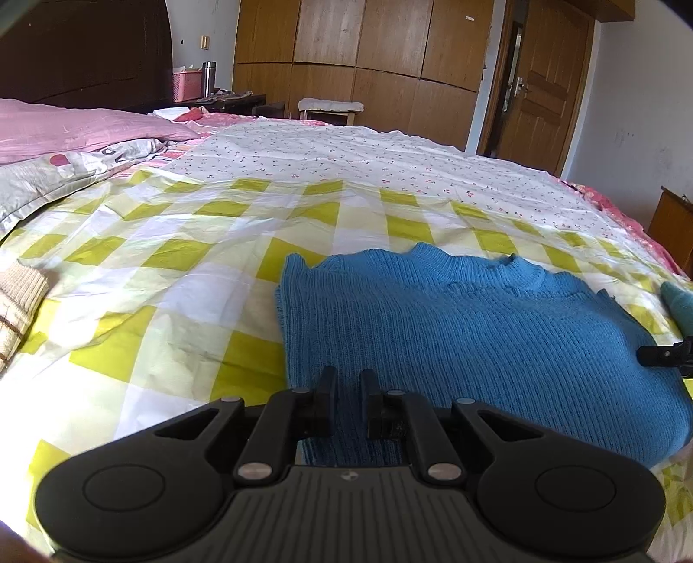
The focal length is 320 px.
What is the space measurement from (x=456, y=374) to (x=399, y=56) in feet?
7.276

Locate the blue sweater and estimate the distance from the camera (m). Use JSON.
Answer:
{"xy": [455, 338], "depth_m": 0.199}

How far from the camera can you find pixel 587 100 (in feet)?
6.431

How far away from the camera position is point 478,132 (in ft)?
7.609

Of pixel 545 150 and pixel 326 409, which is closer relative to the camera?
pixel 326 409

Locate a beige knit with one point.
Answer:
[17,303]

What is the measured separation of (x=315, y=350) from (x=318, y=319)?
24 millimetres

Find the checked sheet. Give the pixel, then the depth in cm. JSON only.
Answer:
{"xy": [173, 303], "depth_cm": 19.9}

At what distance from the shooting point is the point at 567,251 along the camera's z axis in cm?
42.7

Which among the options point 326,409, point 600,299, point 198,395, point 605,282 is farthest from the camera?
point 605,282

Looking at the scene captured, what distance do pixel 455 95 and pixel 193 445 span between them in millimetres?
2368

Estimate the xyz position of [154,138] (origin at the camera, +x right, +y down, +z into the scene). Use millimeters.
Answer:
(-477, -400, 613)

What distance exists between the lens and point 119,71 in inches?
26.48

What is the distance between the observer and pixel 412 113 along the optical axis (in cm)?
188.8

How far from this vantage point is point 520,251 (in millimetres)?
364

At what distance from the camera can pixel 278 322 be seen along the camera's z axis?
0.712ft

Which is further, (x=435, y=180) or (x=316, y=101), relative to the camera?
(x=316, y=101)

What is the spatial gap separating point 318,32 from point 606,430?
7.714 ft

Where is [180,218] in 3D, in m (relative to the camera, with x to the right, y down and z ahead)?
(-0.194, -0.096, 0.327)

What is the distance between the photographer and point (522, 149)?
2.285 metres
